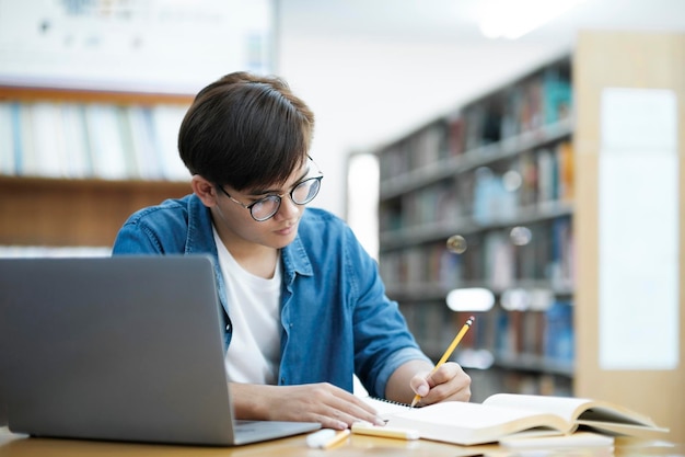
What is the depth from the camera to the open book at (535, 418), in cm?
116.8
